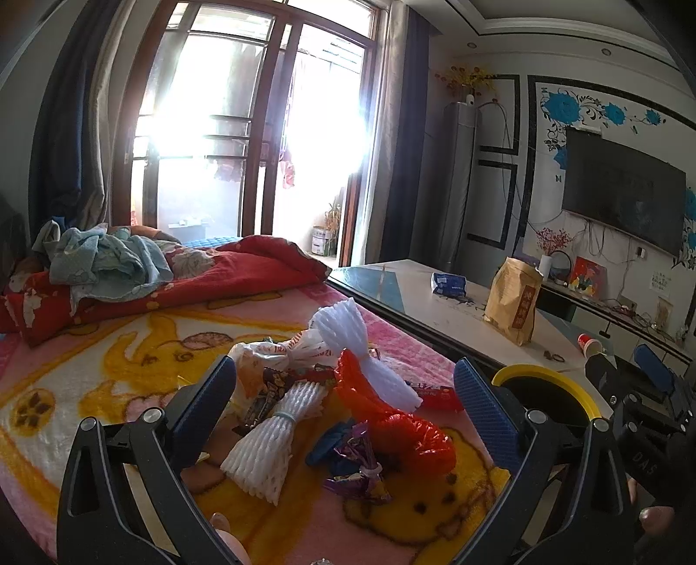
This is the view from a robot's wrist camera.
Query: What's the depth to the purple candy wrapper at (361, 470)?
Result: 0.169 m.
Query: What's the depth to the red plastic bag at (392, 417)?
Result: 0.204 m.
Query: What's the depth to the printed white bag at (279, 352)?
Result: 0.278 m.
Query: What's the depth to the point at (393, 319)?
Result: 0.913 m.
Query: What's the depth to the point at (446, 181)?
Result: 2.094 m.
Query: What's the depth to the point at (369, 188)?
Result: 1.888 m.
